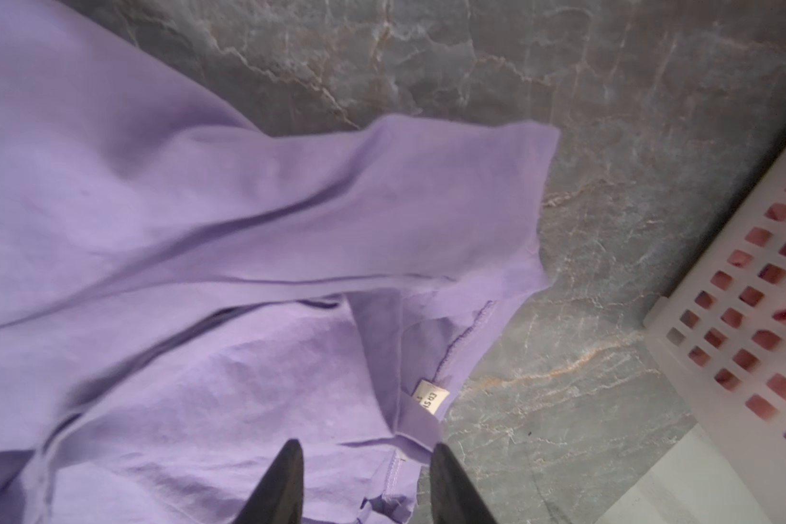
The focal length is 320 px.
The shirt located at x=146, y=223 is on the left or the right of the end effector? -> left
The white perforated basket located at x=742, y=307 is on the left or the right of the end effector? -> right
The shirt located at x=146, y=223 relative to the end effector axis, up/down, as seen from the wrist camera? (Unit: mm) -> 59 millimetres up
